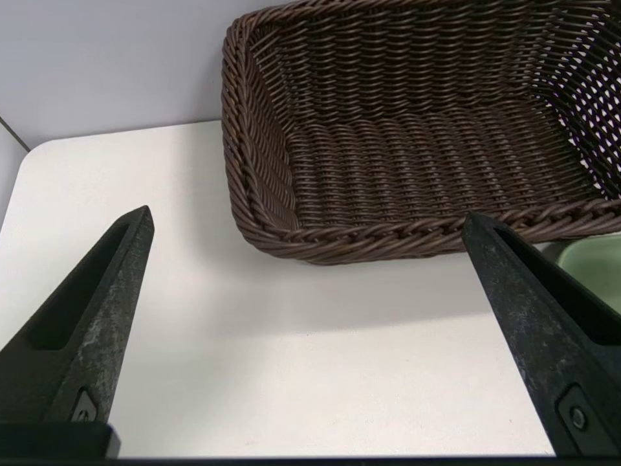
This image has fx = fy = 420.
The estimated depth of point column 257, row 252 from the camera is 32.4 cm.
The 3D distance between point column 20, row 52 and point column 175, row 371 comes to 27.4 cm.
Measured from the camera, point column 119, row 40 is 31.0 cm away.
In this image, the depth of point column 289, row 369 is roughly 28.1 cm.
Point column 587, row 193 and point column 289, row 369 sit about 25.6 cm from each other.
